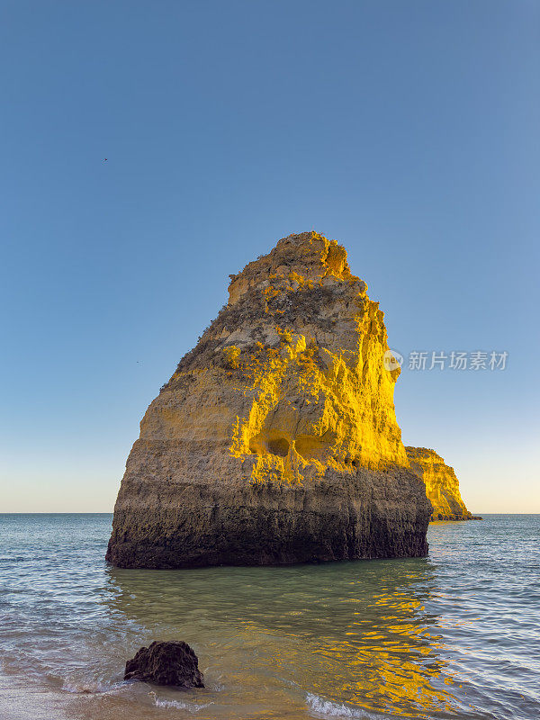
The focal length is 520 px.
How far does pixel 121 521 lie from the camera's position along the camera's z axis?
16.8m

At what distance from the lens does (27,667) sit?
6496mm

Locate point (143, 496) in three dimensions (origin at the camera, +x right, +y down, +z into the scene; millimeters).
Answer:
(-4051, 4368, 16547)

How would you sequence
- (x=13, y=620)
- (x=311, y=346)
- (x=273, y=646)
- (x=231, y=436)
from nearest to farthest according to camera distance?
1. (x=273, y=646)
2. (x=13, y=620)
3. (x=231, y=436)
4. (x=311, y=346)

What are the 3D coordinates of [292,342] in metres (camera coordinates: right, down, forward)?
(0.85, -0.65, 19.11)

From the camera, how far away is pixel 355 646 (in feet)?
24.0

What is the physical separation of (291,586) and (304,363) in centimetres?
839

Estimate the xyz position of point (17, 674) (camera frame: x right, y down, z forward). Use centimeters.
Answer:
(-301, 375, 616)

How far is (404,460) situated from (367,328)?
19.6 ft

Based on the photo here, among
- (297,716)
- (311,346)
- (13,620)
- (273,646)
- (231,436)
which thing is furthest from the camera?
(311,346)

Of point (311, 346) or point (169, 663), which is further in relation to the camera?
point (311, 346)

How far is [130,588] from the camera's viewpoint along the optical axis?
12.6 m

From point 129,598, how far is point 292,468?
7350 millimetres

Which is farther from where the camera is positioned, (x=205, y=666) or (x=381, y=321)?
(x=381, y=321)

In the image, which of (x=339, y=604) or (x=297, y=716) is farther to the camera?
(x=339, y=604)

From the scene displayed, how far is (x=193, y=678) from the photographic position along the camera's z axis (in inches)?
223

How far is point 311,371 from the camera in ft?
61.8

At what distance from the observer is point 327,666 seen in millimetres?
6406

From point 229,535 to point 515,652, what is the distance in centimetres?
973

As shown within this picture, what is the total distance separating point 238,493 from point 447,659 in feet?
31.1

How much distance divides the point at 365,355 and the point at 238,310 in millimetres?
5521

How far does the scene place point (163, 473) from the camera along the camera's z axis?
1666 centimetres

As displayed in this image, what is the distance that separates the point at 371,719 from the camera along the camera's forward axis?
4887 millimetres
